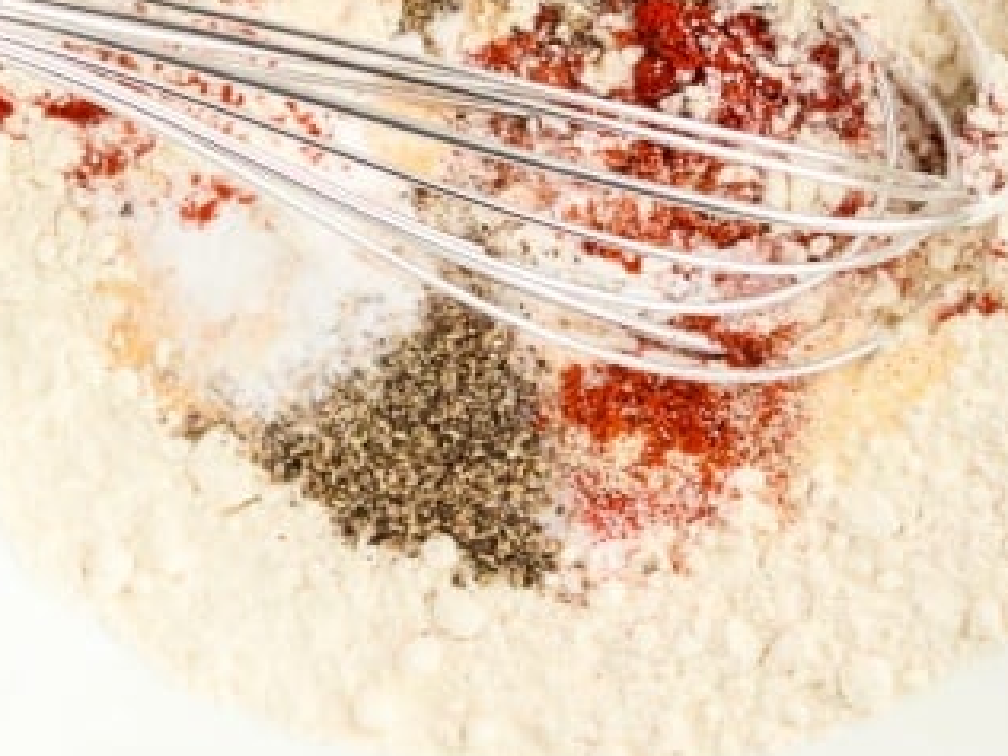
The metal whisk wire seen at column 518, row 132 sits 46 cm from the camera.
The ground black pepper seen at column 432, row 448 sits 45 cm from the camera.
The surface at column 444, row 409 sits 45 cm from the camera.
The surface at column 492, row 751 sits 46 cm from the camera.
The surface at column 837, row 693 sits 45 cm from the camera.
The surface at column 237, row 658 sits 46 cm from the camera.
